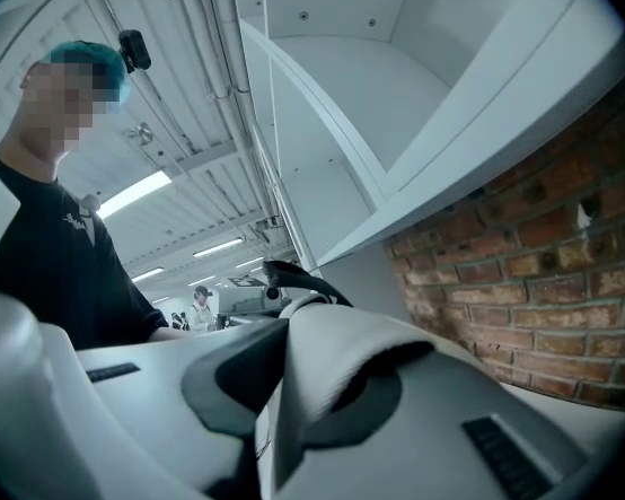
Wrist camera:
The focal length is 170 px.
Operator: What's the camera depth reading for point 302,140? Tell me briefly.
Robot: Estimated at 40.7 centimetres.
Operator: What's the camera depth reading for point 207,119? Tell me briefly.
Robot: Estimated at 122.8 centimetres.
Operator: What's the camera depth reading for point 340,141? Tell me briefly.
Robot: Estimated at 13.5 centimetres.
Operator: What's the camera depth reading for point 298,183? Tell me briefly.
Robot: Estimated at 54.6 centimetres.
